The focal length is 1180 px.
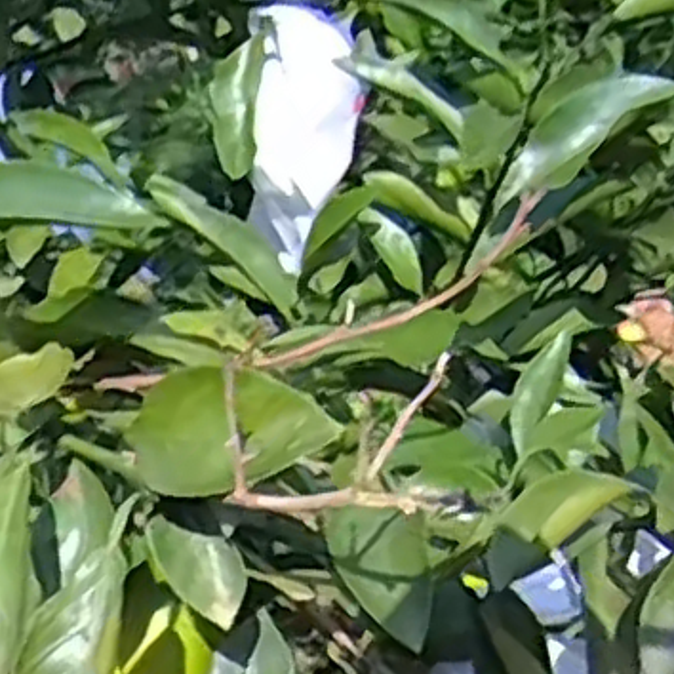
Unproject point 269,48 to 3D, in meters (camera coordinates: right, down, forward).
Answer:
(-0.037, -0.158, 0.647)

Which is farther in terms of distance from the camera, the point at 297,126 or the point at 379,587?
the point at 297,126

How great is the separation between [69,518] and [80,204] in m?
0.096

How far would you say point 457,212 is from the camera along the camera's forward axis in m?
0.552

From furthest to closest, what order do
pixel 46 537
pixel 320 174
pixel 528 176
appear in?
pixel 320 174 > pixel 528 176 > pixel 46 537

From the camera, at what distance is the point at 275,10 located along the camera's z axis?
635 mm

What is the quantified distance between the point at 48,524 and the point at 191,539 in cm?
4.5

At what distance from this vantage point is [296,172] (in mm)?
628

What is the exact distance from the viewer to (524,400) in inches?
18.12

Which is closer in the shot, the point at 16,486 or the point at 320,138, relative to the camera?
the point at 16,486

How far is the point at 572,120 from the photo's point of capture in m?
0.380

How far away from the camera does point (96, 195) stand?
279 millimetres

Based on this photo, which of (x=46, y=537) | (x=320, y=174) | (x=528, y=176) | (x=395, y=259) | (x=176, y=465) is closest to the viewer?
(x=176, y=465)

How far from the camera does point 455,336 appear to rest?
18.12 inches

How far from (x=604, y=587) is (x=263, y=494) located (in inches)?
3.85

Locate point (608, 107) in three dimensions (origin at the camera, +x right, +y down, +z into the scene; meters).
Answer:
(0.088, -0.074, 0.377)

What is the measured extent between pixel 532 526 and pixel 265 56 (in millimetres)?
415

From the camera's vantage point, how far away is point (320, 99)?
636 millimetres

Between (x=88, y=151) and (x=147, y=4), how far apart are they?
0.154m

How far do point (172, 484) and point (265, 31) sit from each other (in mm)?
411

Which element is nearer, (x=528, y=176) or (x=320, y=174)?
(x=528, y=176)

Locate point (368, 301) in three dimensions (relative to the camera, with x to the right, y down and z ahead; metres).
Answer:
(0.015, -0.016, 0.549)

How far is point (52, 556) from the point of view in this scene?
326 millimetres
